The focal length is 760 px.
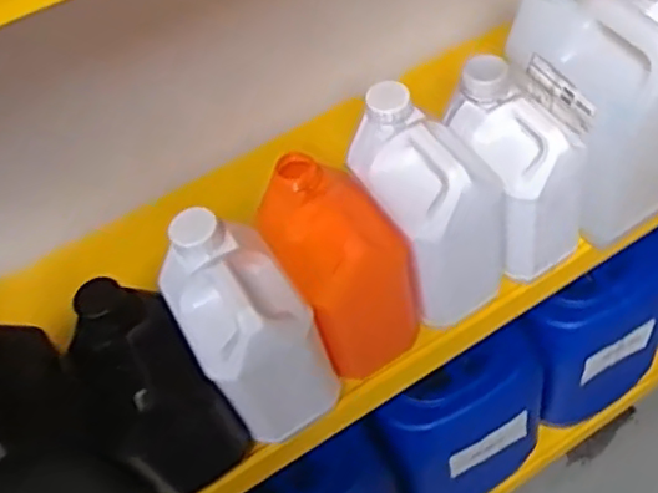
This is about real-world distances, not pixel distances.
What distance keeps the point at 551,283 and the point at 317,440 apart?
324 millimetres

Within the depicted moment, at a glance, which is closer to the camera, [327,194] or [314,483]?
[327,194]

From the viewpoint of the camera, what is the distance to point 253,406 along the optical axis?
73.6 cm

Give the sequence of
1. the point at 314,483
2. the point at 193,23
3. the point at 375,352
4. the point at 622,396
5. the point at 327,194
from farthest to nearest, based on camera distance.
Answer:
the point at 622,396 → the point at 314,483 → the point at 193,23 → the point at 375,352 → the point at 327,194

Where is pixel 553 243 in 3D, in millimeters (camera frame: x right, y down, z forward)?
(251, -3, 820)

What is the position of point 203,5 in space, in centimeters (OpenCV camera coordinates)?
(-14.8, -29.0, 91.4)

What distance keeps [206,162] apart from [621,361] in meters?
0.762

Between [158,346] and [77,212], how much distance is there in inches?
15.48

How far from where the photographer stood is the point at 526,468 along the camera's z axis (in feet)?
4.595

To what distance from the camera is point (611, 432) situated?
1.521m

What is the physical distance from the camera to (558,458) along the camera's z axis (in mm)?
1476

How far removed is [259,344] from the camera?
65.9 centimetres

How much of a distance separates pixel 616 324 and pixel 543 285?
0.356m

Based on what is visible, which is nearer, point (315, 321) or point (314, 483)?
point (315, 321)

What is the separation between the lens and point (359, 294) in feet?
2.323

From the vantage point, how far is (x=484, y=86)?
0.734 m

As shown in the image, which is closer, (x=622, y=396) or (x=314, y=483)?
(x=314, y=483)

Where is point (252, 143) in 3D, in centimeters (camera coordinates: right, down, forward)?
(-11.0, -15.3, 113.0)

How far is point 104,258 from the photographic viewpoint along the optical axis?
1071mm

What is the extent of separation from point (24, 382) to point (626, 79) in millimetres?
592

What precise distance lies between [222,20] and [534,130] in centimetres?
44.3

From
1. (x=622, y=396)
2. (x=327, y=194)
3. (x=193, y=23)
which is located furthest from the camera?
(x=622, y=396)

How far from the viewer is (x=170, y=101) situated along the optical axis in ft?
3.255
